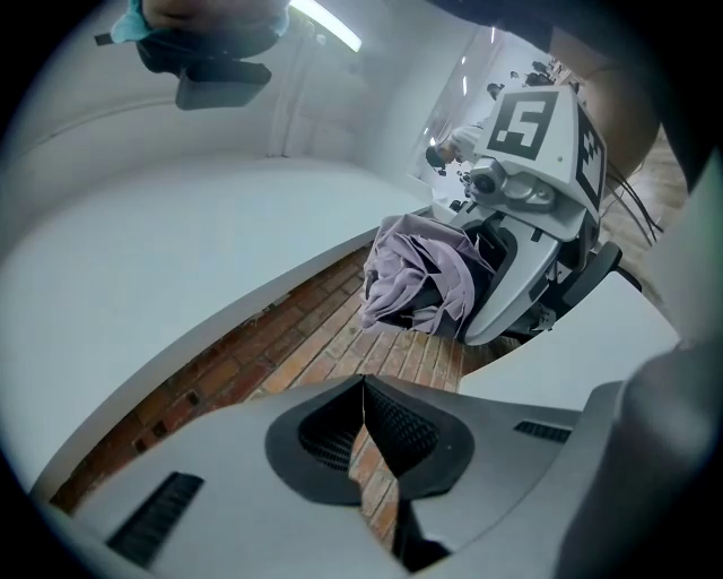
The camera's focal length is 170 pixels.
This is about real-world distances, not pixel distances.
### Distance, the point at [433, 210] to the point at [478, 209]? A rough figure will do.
The distance is about 275 cm.

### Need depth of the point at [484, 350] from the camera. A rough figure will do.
It's about 73 cm away.

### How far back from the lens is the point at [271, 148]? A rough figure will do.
Roughly 122 cm.

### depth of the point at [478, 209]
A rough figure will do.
Depth: 13 cm.

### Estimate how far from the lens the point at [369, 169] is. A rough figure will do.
I'd estimate 253 cm.

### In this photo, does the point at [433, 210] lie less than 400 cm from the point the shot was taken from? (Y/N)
Y

